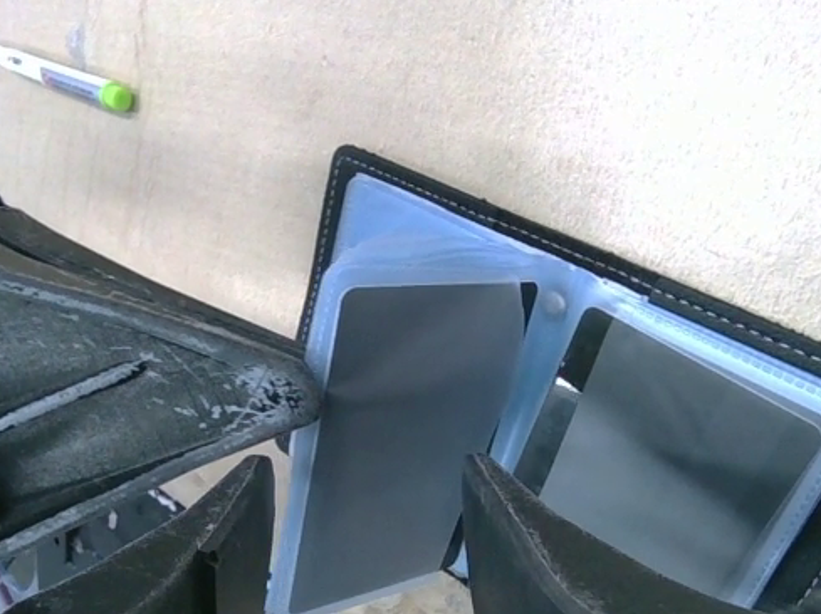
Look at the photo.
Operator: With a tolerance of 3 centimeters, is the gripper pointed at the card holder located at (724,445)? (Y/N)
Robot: N.
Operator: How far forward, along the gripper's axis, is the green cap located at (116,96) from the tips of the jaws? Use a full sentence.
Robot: The fingertips would draw even with the green cap located at (116,96) after a forward move of 17.7 centimeters.
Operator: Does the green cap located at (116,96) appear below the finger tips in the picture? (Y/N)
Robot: N.
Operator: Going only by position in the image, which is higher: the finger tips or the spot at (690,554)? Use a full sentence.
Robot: The finger tips are higher in the image.
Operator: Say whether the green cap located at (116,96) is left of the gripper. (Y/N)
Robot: Y.
